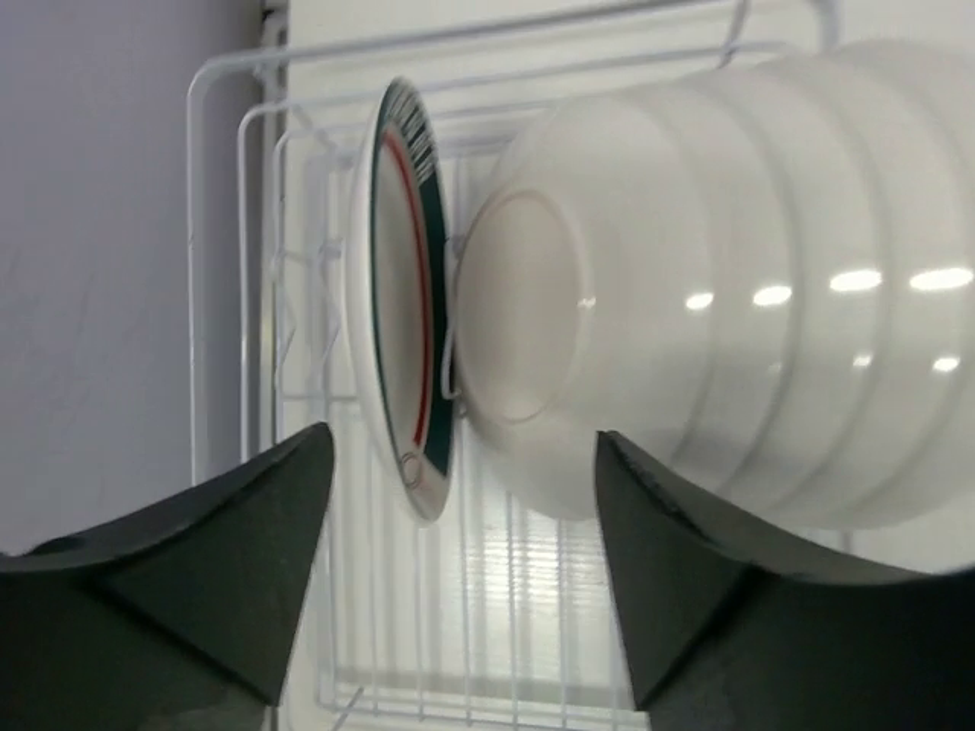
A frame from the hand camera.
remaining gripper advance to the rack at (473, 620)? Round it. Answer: 4 centimeters
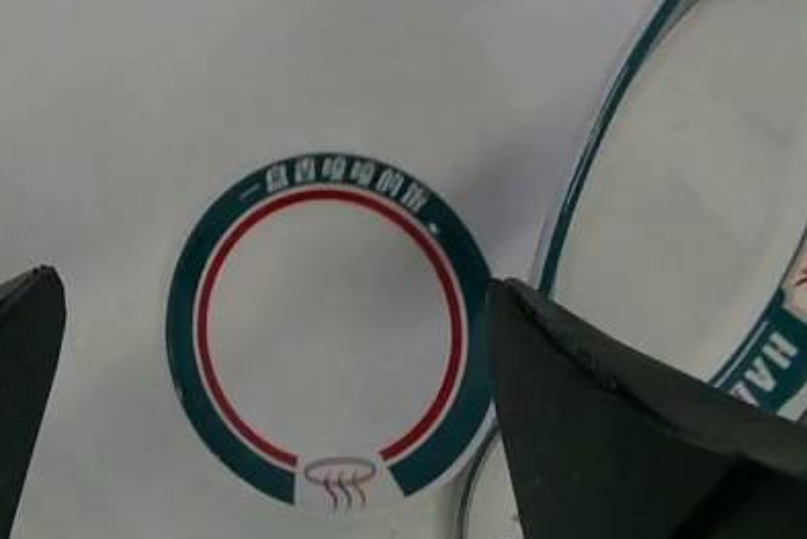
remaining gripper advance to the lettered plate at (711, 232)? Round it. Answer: 8 centimeters
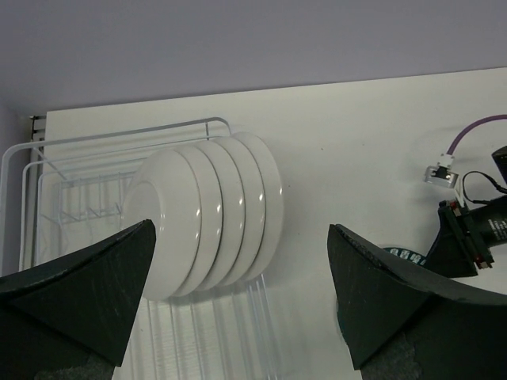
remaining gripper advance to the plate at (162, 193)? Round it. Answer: 15 centimeters
